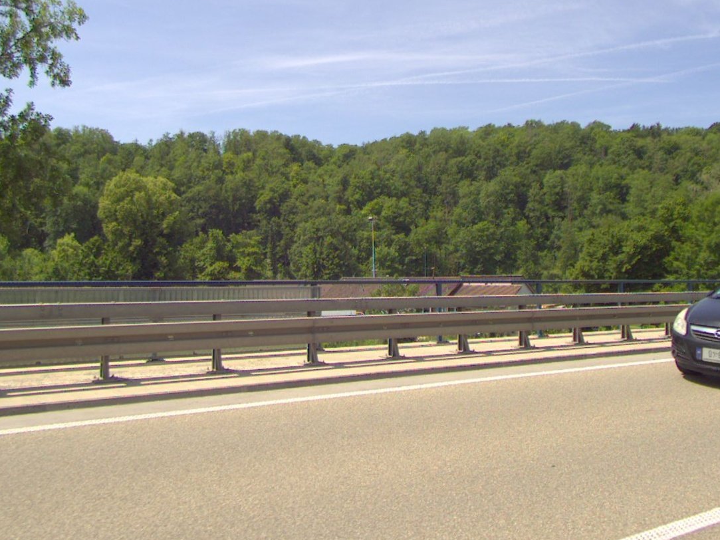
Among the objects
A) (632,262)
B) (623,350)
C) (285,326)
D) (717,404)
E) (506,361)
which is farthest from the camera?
(632,262)

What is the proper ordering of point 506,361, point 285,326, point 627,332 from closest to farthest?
point 285,326, point 506,361, point 627,332

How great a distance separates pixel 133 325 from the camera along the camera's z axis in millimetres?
6820

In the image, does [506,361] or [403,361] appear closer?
[403,361]

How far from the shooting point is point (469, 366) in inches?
331

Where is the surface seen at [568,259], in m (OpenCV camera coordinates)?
(24.60, -1.22, 81.62)

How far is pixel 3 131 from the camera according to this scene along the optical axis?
1985cm

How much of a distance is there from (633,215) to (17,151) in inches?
2811

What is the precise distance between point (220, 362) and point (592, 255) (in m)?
74.9

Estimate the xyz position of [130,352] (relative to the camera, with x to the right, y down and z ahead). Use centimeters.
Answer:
(-289, 101, 801)

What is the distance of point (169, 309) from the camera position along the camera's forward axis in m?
8.28

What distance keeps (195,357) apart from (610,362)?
5.45 metres

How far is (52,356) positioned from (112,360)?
2.60 feet

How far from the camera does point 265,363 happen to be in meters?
7.68

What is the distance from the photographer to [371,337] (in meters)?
10.4

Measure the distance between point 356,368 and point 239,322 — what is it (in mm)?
1488

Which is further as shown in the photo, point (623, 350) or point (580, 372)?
point (623, 350)

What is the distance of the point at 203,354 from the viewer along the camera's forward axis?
27.0ft

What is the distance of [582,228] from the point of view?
3186 inches

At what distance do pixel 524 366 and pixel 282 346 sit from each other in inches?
124

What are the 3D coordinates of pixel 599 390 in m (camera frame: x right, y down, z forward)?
(2.52, 1.23, 7.34)

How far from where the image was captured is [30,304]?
6362 mm

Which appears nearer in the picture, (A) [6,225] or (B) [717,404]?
(B) [717,404]
